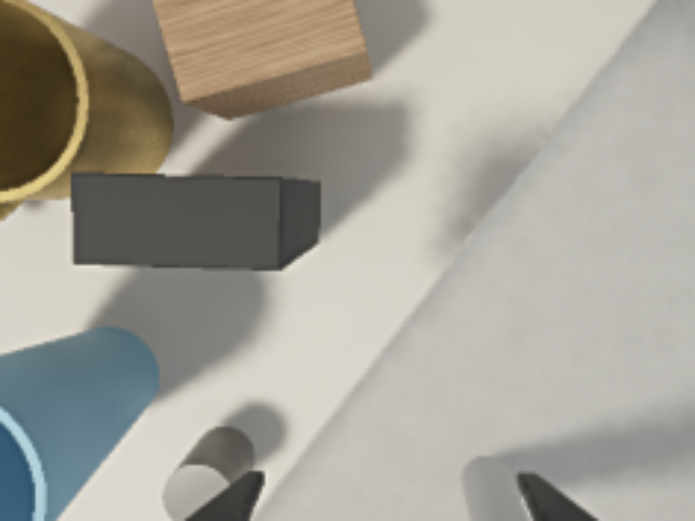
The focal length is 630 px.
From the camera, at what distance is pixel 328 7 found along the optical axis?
0.214 meters

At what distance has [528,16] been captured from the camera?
0.267m

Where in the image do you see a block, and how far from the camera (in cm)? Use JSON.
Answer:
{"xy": [257, 7], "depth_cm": 21.6}

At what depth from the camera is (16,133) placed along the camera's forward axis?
0.277 m

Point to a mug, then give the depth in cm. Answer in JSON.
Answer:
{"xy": [13, 110], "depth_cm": 27.6}

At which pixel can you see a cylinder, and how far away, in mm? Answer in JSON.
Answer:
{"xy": [207, 472], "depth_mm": 258}

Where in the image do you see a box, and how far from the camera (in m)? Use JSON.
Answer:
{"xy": [192, 222], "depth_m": 0.188}

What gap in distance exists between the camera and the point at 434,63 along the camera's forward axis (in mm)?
272

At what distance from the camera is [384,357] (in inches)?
43.66

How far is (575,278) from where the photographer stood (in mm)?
1066

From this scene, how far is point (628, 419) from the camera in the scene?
3.565 feet

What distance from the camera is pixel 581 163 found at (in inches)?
41.08
